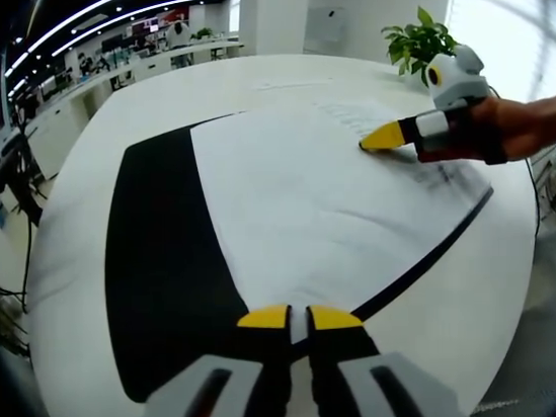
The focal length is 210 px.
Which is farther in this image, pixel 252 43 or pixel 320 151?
pixel 252 43

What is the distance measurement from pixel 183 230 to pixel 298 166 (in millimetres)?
126

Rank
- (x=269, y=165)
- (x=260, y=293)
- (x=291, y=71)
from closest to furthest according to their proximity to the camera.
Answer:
(x=260, y=293), (x=269, y=165), (x=291, y=71)

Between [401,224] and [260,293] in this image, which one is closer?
[260,293]

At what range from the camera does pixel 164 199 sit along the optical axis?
0.188 metres

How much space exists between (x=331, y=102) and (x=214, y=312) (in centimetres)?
36.6

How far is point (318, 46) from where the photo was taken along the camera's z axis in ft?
8.609

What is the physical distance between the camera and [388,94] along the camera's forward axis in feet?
1.531

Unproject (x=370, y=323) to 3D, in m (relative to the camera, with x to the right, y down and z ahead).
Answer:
(0.058, 0.075, 0.115)

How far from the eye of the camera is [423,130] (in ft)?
0.527

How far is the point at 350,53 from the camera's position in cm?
226.2

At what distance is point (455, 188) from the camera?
0.191 m

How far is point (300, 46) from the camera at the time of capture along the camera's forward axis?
2374 millimetres

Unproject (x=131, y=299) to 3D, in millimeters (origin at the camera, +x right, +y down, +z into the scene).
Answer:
(-111, 67, 121)

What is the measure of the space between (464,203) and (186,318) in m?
0.287

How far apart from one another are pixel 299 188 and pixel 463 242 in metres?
0.178

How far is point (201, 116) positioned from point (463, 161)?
1.432 ft

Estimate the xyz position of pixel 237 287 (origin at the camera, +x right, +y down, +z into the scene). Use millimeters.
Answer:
(-27, 52, 132)

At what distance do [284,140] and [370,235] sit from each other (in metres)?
0.155

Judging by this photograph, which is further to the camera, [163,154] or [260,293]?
[163,154]

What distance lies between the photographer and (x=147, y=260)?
0.144 meters

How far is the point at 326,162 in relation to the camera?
0.715 feet

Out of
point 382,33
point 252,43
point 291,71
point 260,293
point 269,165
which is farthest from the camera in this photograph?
point 252,43
